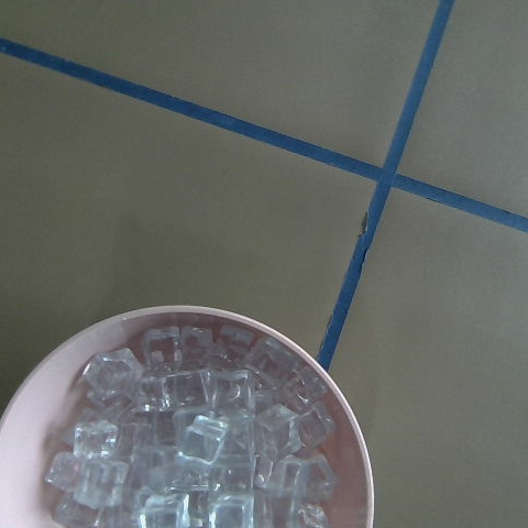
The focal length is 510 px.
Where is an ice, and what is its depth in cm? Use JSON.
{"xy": [112, 373], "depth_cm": 30.5}
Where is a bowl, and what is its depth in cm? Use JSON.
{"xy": [46, 402], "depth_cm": 29.1}
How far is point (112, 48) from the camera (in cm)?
36.6
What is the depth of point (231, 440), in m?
0.303
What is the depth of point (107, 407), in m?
0.310
